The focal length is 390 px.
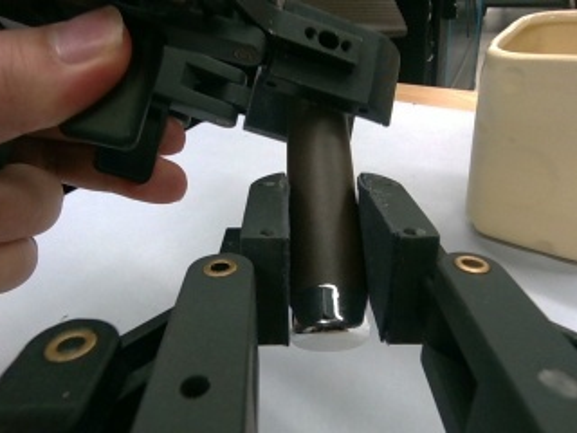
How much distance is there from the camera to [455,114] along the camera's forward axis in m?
0.379

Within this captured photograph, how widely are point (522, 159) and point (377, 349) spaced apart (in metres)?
0.116

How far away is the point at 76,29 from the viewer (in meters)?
0.087

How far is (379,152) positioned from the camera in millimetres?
341

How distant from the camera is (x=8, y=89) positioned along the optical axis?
0.086m

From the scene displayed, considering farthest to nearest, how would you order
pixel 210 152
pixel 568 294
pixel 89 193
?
pixel 210 152 > pixel 89 193 > pixel 568 294

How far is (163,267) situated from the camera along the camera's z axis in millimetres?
261

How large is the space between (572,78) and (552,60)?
0.011 meters

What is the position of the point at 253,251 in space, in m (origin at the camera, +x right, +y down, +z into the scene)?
(-0.006, 0.006, 0.071)

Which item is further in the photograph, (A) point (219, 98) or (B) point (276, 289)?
(A) point (219, 98)

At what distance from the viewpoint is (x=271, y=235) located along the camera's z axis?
71mm

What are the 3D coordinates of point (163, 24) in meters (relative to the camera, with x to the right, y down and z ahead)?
(-0.030, -0.046, 0.093)

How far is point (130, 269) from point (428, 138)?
267 millimetres

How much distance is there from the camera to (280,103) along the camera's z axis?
139mm

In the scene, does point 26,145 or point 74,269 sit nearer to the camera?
point 26,145

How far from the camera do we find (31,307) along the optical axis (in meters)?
0.248

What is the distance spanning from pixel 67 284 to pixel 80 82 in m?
0.212

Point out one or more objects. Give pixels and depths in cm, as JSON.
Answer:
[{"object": "cup", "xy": [572, 136], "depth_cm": 16.9}]
